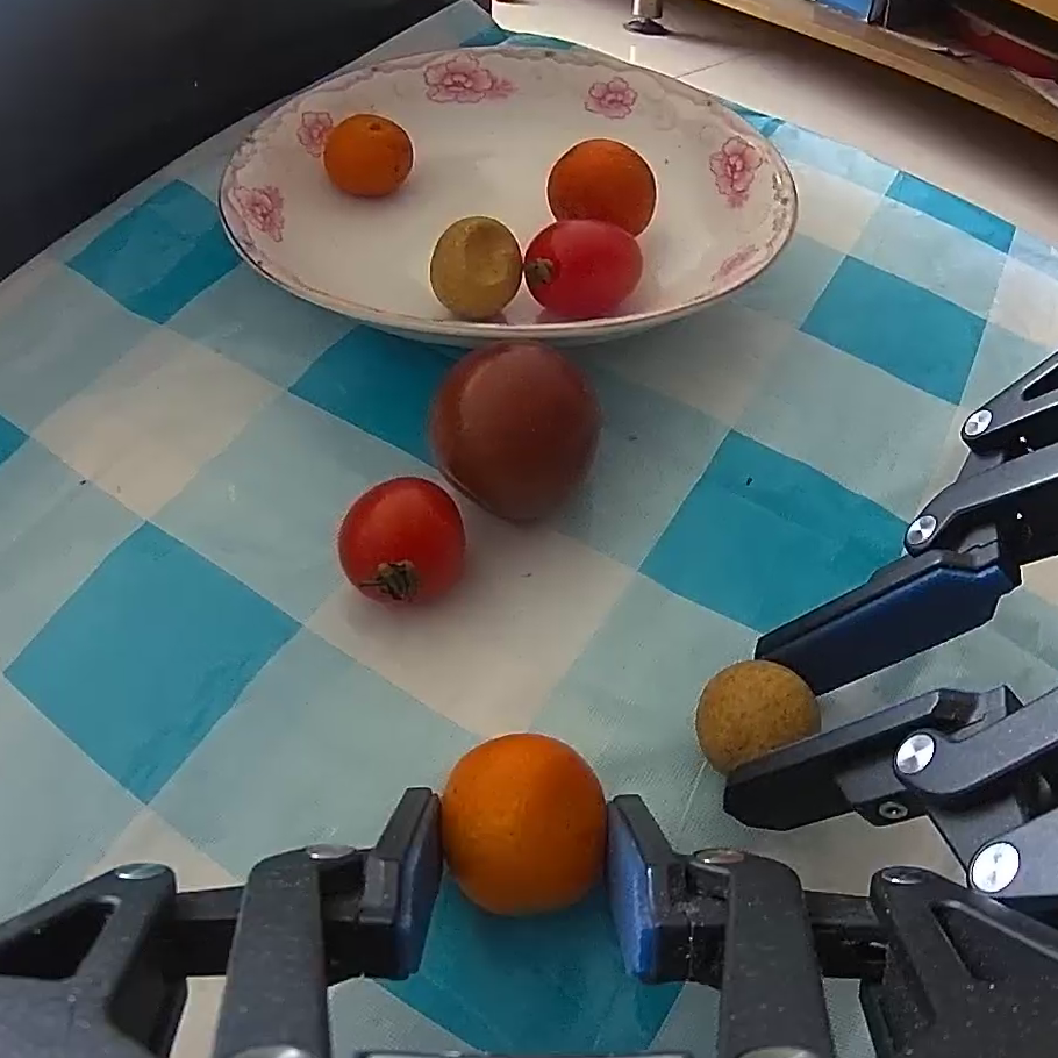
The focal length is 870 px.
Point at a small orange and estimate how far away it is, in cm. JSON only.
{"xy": [523, 822], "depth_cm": 14.4}
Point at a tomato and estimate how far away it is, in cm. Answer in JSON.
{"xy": [401, 540], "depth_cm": 18.6}
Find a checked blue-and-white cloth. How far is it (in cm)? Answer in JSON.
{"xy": [73, 642], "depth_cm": 19.0}
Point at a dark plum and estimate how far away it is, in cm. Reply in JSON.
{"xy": [515, 429], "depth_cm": 19.0}
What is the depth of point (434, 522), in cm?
18.9
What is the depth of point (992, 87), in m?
0.83
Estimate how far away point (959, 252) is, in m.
0.29
